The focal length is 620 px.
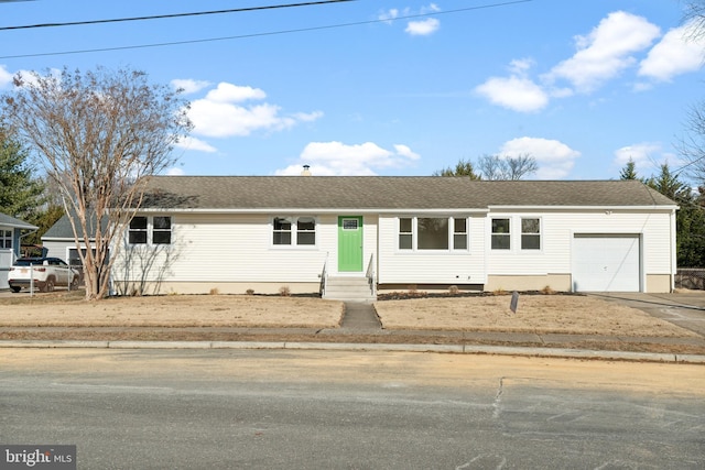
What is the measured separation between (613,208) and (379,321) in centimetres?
1274

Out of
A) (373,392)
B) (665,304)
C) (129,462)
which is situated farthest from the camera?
(665,304)

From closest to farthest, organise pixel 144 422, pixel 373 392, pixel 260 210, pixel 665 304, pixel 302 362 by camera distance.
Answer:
pixel 144 422 < pixel 373 392 < pixel 302 362 < pixel 665 304 < pixel 260 210

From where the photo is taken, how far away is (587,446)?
6.00 metres

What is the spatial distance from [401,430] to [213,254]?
57.4 feet

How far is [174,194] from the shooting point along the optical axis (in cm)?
2403

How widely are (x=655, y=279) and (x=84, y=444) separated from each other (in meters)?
22.6

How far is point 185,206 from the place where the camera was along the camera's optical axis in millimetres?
22703

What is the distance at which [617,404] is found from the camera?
778 centimetres

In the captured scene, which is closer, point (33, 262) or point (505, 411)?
point (505, 411)

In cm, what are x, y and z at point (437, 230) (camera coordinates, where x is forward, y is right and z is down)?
(2297, 314, -16)

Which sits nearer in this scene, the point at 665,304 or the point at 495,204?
the point at 665,304

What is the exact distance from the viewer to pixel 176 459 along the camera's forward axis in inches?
216

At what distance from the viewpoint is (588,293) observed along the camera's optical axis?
2289cm

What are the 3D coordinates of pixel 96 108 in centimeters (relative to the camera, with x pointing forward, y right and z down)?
(1947, -800, -396)

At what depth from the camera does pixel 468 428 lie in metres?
6.54

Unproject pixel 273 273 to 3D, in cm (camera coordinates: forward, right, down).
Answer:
(2273, -287, 141)

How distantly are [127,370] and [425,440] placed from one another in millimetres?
5700

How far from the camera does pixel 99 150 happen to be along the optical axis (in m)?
19.8

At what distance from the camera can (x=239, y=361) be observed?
1076cm

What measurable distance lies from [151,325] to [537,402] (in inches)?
379

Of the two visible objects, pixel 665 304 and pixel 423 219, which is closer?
pixel 665 304

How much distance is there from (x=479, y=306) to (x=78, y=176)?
13105 mm
